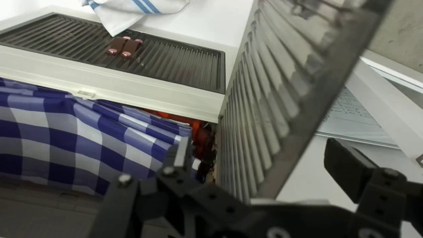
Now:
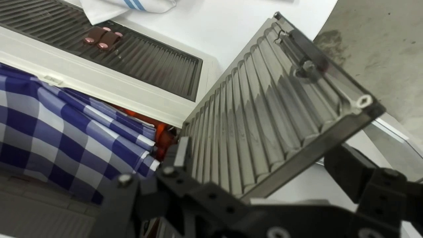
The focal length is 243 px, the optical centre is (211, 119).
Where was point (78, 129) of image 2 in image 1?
[116, 139]
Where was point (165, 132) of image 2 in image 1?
[201, 129]
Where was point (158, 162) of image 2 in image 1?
[199, 161]
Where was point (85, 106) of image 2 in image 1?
[119, 115]
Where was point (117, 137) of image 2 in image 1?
[154, 140]
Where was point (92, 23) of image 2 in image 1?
[112, 34]
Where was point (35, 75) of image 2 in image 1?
[69, 92]
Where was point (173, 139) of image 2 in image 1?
[210, 135]
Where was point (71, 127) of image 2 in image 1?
[109, 138]
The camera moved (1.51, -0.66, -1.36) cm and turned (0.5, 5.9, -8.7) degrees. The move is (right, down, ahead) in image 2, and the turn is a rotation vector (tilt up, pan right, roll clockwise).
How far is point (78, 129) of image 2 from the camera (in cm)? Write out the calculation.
In image 1: (116, 139)
Lens distortion: small
With the camera's turn undone = (116, 139) rotated by (-0.5, -5.9, 8.7) degrees = (84, 125)
Disparity in x = 84 − 78 = 6 px, too small to triangulate
Depth ≈ 35.4 cm
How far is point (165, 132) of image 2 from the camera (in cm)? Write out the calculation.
In image 1: (201, 129)
Lens distortion: small
With the camera's turn undone = (201, 129) rotated by (-0.5, -5.9, 8.7) degrees = (174, 128)
Disparity in x = 174 − 165 = 9 px, too small to triangulate
Depth ≈ 35.3 cm
